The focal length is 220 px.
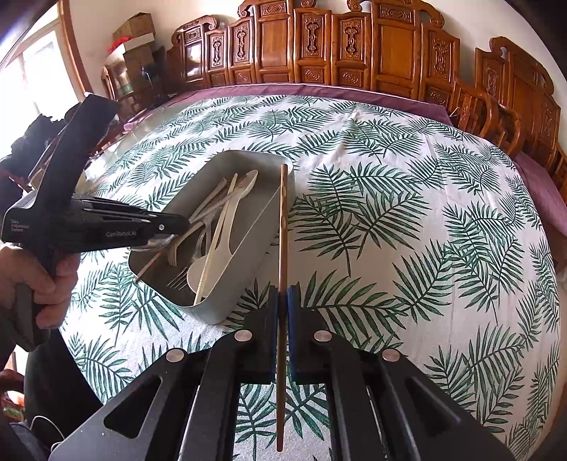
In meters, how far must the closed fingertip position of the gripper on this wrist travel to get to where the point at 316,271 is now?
0.099

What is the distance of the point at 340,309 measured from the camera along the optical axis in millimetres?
195

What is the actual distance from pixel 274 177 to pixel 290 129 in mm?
195

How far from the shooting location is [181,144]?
17.73 inches

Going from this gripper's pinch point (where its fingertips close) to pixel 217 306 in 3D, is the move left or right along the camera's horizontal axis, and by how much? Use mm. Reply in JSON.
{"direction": "left", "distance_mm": 57}

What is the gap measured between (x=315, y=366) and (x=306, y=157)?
0.329 metres

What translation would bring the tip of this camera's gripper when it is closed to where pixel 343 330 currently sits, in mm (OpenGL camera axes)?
(55, -47, -53)

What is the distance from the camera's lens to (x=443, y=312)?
17.2 cm

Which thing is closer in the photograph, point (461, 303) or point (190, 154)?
point (461, 303)

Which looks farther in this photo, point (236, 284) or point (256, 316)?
point (236, 284)

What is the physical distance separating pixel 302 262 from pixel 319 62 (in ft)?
4.002

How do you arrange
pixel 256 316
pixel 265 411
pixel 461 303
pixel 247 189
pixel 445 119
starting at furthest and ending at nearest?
pixel 445 119, pixel 247 189, pixel 461 303, pixel 265 411, pixel 256 316

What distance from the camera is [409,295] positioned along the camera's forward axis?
0.628ft

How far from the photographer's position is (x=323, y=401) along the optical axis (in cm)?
14.7

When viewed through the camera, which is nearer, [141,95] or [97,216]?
[97,216]

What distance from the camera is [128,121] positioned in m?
1.149

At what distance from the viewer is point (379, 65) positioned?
2.532ft

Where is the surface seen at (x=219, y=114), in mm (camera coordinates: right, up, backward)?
(-180, 360, -536)

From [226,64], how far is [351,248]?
5.108 ft

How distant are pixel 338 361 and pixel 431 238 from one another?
0.770ft

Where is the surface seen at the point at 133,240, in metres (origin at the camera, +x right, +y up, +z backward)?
(-0.103, -0.001, -0.126)

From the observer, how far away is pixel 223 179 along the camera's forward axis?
0.998ft

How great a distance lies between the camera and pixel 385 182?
11.42 inches

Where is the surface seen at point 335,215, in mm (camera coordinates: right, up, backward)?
(65, 30, -263)

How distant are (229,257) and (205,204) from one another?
0.102 meters

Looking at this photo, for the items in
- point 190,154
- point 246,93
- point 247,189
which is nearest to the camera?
point 247,189

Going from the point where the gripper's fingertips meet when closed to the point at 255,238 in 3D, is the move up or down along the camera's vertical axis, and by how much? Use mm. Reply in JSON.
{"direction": "up", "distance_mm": 37}
